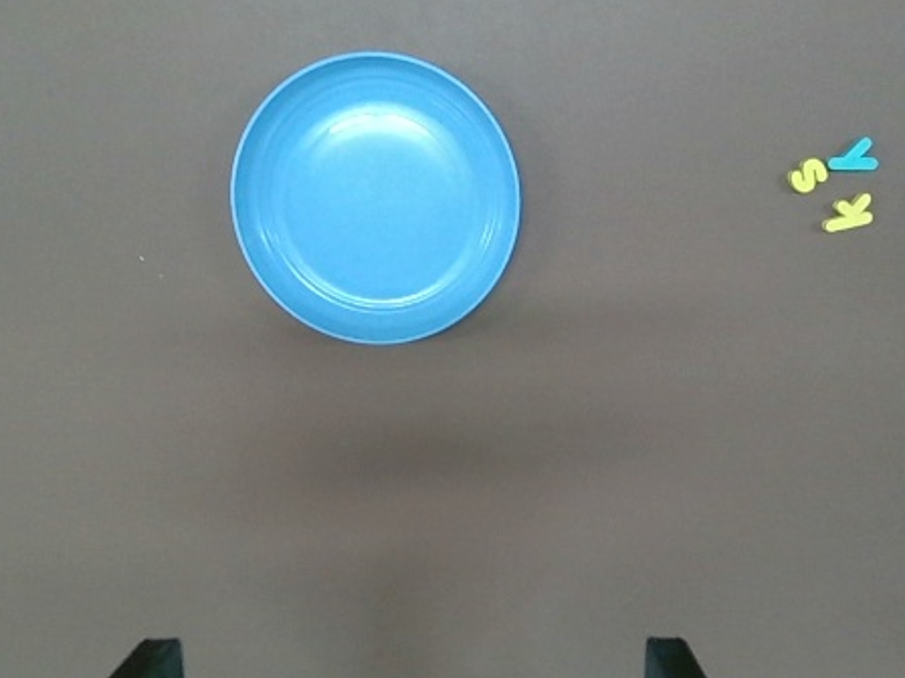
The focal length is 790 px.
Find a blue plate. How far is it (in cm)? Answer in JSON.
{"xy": [378, 194], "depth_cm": 55.0}
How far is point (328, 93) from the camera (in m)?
0.53
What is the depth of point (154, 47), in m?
0.53
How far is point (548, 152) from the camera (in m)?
0.55
